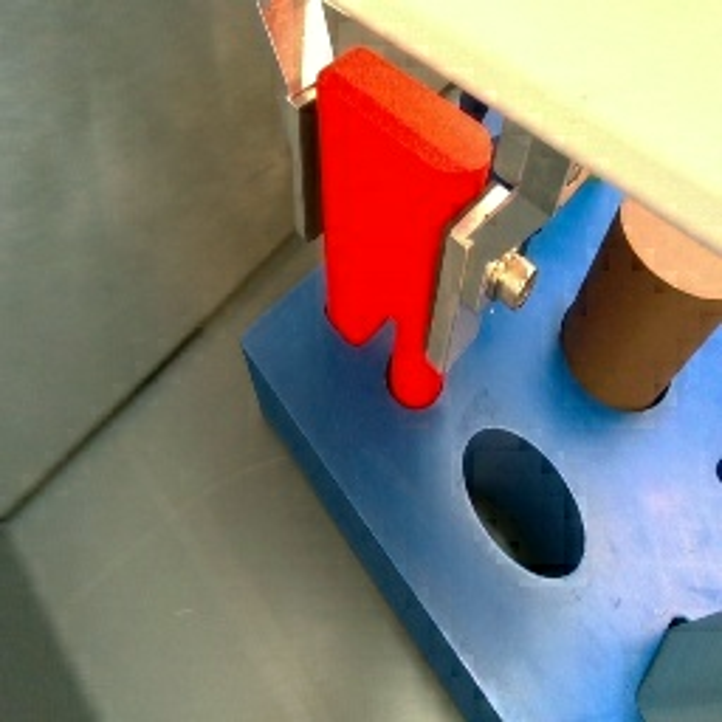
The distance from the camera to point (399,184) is 11.4 cm.
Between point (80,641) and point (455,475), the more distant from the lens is point (80,641).
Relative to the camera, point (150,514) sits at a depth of 20.2 cm.
